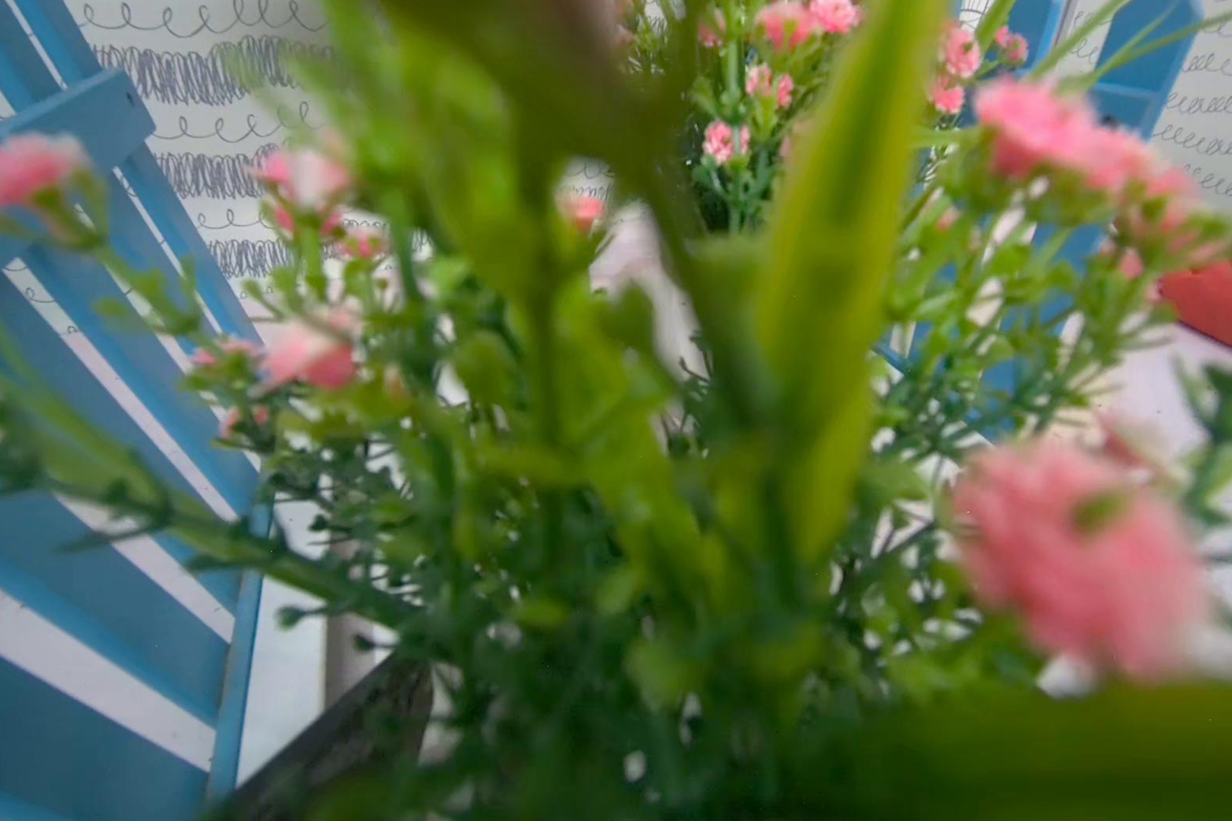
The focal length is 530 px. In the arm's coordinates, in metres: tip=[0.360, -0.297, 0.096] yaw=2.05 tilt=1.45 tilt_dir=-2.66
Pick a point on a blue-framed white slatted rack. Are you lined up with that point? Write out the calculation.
Blue-framed white slatted rack: pixel (101, 764)
Spot straight below the gripper: (694, 670)
Error right in the picture ≈ -0.131 m
Error up in the picture ≈ 0.000 m
Picture right, in the arm's axes = (cos(yaw), sin(yaw)) = (cos(2.05), sin(2.05)) = (-0.461, 0.887)
Picture up, in the arm's axes = (-sin(yaw), cos(yaw)) = (-0.887, -0.461)
Move = error right × picture right + error up × picture up = -0.131 × (-0.461, 0.887) + 0.000 × (-0.887, -0.461) = (0.060, -0.116) m
New position = tip + move = (0.360, -0.297) + (0.060, -0.116) = (0.420, -0.413) m
Distance to move = √(0.060² + (-0.116)²) = 0.131 m
Lined up (within 0.02 m)? 0.131 ≥ 0.02, so no
